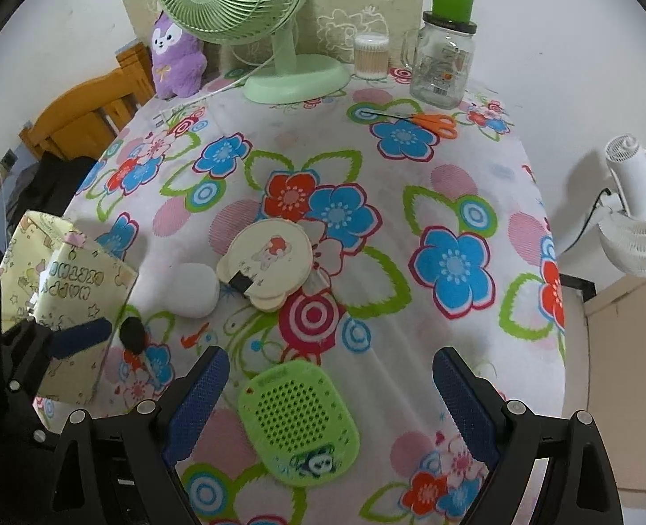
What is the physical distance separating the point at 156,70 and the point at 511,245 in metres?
0.639

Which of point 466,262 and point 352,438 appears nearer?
point 352,438

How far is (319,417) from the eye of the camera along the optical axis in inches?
6.47

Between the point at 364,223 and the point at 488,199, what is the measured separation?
141mm

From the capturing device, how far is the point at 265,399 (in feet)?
0.565

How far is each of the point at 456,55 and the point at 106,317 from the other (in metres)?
0.496

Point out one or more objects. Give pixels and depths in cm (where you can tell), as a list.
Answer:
- white oval pouch [195, 289]: 20.7 cm
- round cream mirror [266, 262]
- green perforated case [299, 424]: 16.5 cm

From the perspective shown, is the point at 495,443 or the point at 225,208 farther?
the point at 225,208

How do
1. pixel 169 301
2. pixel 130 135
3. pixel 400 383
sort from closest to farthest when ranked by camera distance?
pixel 400 383 → pixel 169 301 → pixel 130 135

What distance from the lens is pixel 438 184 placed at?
0.840 ft

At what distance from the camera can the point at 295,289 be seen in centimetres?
21.3

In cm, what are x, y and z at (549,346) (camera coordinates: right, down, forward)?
(20.0, 7.1, 17.1)

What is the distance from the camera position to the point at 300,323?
0.670 ft

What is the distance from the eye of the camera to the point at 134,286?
0.233 meters

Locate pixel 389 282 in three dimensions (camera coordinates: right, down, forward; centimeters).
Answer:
(5.3, 1.6, 21.3)

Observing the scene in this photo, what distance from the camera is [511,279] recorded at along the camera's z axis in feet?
0.667

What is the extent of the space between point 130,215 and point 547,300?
1.540ft

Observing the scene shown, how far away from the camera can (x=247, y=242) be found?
0.230m
